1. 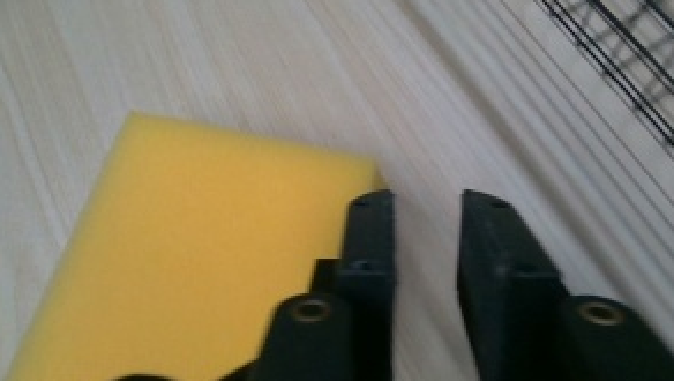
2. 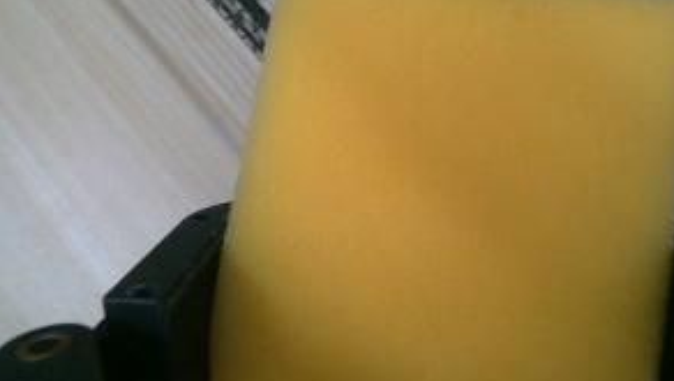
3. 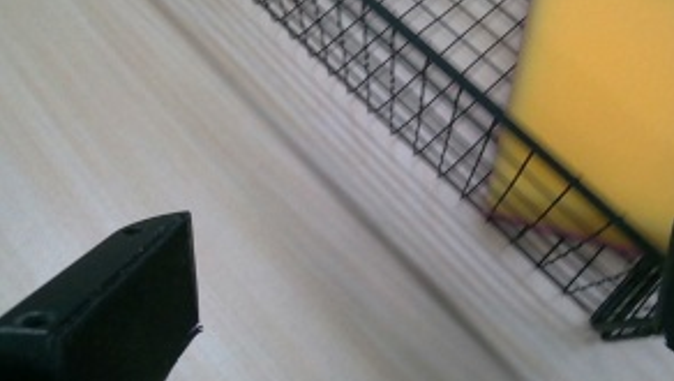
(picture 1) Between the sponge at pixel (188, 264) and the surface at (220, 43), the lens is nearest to the sponge at pixel (188, 264).
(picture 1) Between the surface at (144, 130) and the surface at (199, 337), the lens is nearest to the surface at (199, 337).
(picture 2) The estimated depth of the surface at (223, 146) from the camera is 22.5 cm.
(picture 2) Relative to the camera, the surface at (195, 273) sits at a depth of 7.3 cm.
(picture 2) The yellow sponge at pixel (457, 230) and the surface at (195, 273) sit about 3.8 cm from each other.
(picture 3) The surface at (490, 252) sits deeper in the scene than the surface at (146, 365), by 11.8 cm.
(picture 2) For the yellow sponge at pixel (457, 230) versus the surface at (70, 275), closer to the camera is the yellow sponge at pixel (457, 230).
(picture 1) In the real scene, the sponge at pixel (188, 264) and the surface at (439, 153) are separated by 7.6 cm, point to point.
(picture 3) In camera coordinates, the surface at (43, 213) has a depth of 21.6 cm.
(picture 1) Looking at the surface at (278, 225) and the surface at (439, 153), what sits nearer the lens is the surface at (278, 225).
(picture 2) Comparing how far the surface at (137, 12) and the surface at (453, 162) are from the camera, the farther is the surface at (137, 12).
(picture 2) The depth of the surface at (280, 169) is 7.5 cm.
